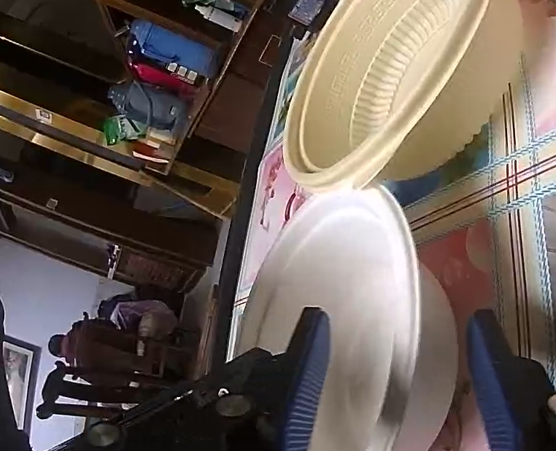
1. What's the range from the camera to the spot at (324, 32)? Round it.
About 0.24 m.
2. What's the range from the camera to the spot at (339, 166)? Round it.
About 0.15 m.
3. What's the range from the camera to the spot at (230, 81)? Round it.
About 1.43 m.
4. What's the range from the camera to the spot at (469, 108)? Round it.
About 0.14 m.
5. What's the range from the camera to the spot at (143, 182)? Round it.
About 2.43 m.
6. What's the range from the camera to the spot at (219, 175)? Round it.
About 2.19 m.
